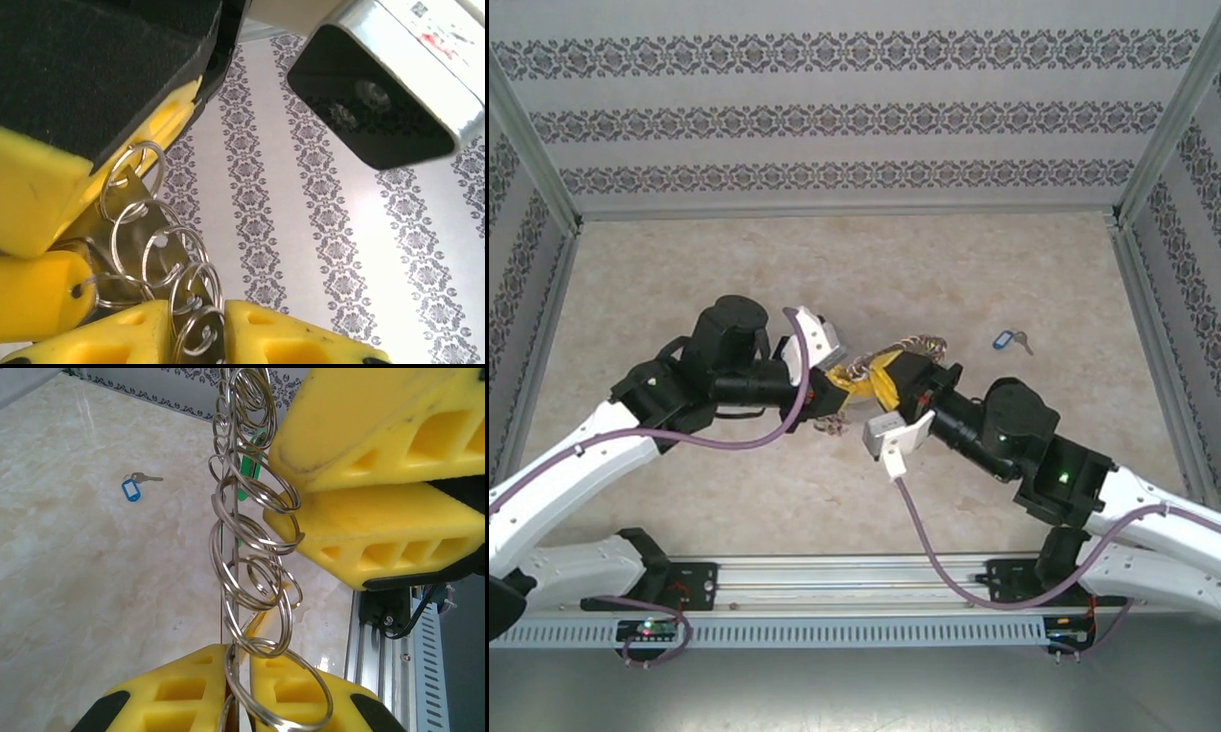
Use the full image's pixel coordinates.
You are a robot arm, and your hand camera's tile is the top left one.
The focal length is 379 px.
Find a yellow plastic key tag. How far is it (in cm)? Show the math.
Location: (4, 297)
Edge pixels: (1, 257), (9, 342)
Apparent size = √((9 − 1)² + (342 − 257)²) = 85 px
Physical size ≈ 2.1 cm
Distance = focal length × physical size / apparent size = 379 × 2.1 / 85 = 9.4 cm
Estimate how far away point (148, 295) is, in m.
0.09
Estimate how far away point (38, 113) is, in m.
0.07
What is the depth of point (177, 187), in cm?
76.2
